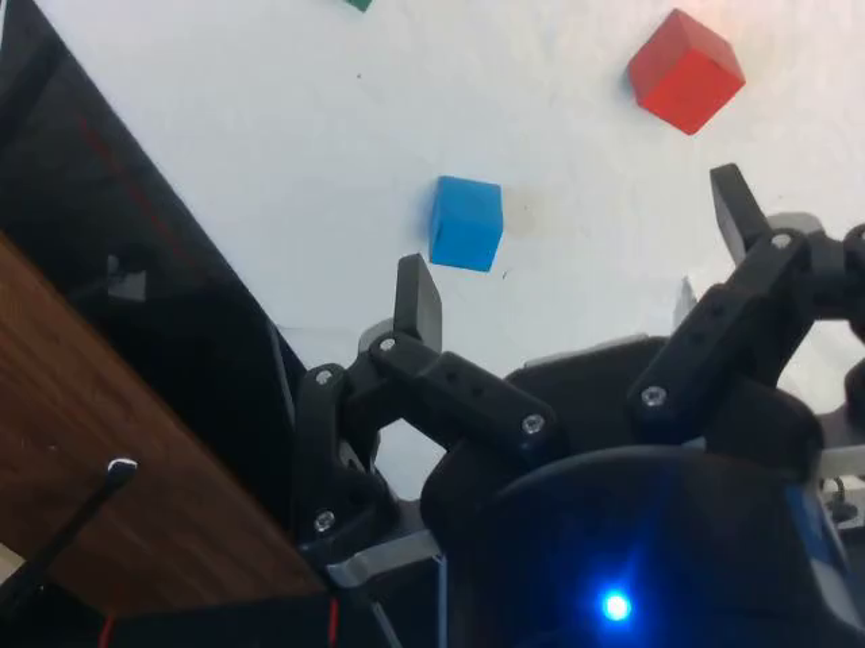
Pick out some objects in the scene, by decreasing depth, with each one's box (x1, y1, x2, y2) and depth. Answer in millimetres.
blue cube: [430, 177, 503, 271], 610 mm
red cube: [628, 9, 745, 135], 509 mm

